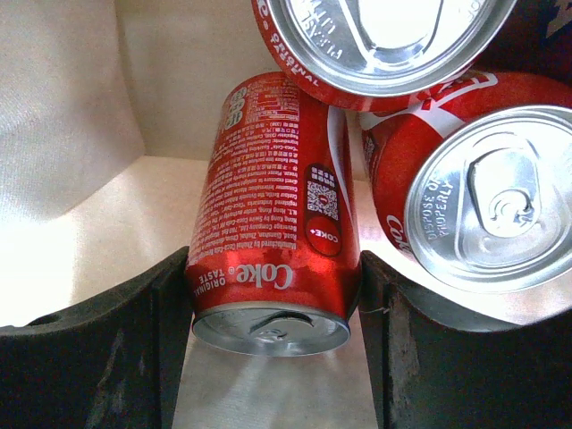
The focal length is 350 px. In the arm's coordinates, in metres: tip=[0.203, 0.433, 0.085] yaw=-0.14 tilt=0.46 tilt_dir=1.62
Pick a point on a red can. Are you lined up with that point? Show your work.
Red can: pixel (404, 138)
Where the gripper would land: (285, 251)
Error right in the image ~ 0.035 m
Error up in the image ~ 0.057 m
Image right, in the arm's axes = (cos(yaw), sin(yaw)) = (cos(-0.14), sin(-0.14)) = (0.990, -0.140)
Image up, in the arm's axes = (-sin(yaw), cos(yaw)) = (0.140, 0.990)
Move = error right * image right + error up * image up = 0.035 * (0.990, -0.140) + 0.057 * (0.140, 0.990) = (0.043, 0.052) m
Target = tip + move = (0.203, 0.433) + (0.043, 0.052) = (0.246, 0.485) m
Length of the move = sqrt(0.043**2 + 0.052**2) = 0.067 m
Lined up (within 0.02 m)? 0.067 >= 0.02, so no
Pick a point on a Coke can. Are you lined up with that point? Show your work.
Coke can: pixel (273, 272)
Where the gripper would land: (285, 251)
Error right in the image ~ 0.001 m
Error up in the image ~ 0.020 m, after correcting for the viewing angle (in raw pixels, the point is below the landing spot)
Image right, in the arm's axes = (cos(yaw), sin(yaw)) = (cos(-0.14), sin(-0.14)) = (0.990, -0.140)
Image up, in the arm's axes = (-sin(yaw), cos(yaw)) = (0.140, 0.990)
Move = error right * image right + error up * image up = 0.001 * (0.990, -0.140) + 0.020 * (0.140, 0.990) = (0.004, 0.020) m
Target = tip + move = (0.203, 0.433) + (0.004, 0.020) = (0.207, 0.453) m
Length of the move = sqrt(0.004**2 + 0.020**2) = 0.02040 m
Lined up (within 0.02 m)? 0.02040 >= 0.02, so no
